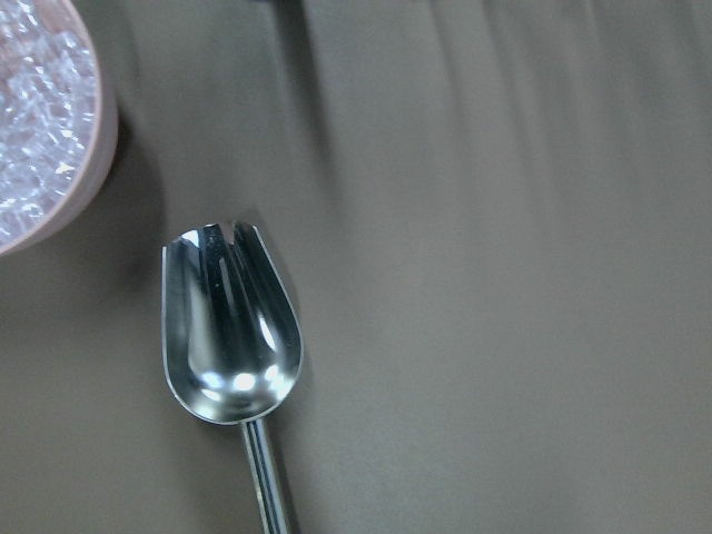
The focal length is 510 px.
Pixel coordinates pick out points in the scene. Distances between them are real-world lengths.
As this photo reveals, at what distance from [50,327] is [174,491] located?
157 mm

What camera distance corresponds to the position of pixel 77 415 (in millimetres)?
393

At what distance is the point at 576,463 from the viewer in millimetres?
404

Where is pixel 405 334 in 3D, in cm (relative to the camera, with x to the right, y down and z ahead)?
(3.8, 5.4, 40.1)

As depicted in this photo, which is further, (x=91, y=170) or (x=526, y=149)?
(x=526, y=149)

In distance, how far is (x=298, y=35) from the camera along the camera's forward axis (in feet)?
1.316

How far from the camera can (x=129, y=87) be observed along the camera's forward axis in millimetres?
397

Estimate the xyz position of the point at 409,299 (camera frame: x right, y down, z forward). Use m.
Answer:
(0.041, 0.027, 0.402)

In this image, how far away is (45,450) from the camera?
392 millimetres

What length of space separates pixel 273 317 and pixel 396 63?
0.717ft

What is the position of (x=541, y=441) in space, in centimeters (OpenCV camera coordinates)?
(14.4, 13.8, 40.3)

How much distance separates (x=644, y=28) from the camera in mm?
409

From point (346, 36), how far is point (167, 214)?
0.196m

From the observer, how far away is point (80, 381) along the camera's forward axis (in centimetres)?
39.3

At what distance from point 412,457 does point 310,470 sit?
3.11 inches

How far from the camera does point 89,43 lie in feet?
1.017

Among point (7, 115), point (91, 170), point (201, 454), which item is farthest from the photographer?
point (201, 454)

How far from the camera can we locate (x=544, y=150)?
15.97 inches

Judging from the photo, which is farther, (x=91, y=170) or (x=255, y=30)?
(x=255, y=30)

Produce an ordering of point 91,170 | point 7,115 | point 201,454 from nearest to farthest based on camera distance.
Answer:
point 91,170 → point 7,115 → point 201,454

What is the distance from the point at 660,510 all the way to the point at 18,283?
1.742ft

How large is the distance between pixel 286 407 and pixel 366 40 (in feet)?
0.961

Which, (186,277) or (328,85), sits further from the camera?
(328,85)
